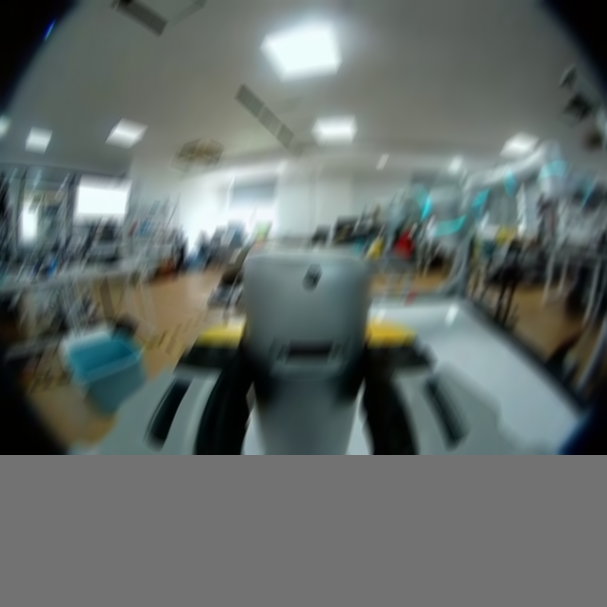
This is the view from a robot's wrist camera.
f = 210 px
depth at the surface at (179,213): 4.57 meters
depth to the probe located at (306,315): 0.07 meters
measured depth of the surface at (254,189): 5.37 meters
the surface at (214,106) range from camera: 2.25 meters
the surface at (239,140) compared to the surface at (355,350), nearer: The surface at (355,350)
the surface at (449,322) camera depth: 0.46 meters
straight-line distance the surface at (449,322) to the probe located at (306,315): 0.62 meters
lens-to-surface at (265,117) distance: 2.73 meters
